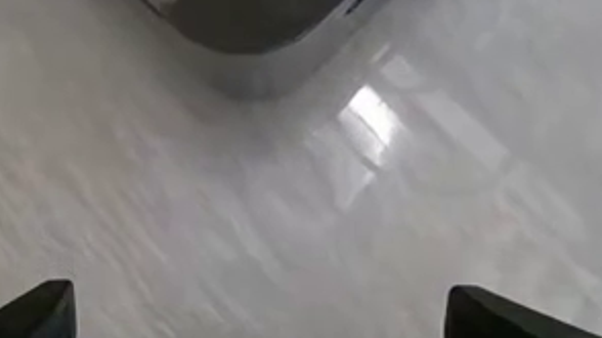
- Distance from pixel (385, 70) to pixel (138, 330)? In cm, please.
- Approximately 13.5cm.
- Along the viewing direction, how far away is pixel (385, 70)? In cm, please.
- Pixel (385, 70) sits about 25.7cm away.
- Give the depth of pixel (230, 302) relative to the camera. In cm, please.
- Roughly 24.2cm from the viewpoint.
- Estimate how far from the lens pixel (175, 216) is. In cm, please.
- 24.7cm.
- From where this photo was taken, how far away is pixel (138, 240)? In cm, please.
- Roughly 24.5cm from the viewpoint.
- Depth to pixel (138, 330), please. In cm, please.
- Roughly 23.9cm from the viewpoint.
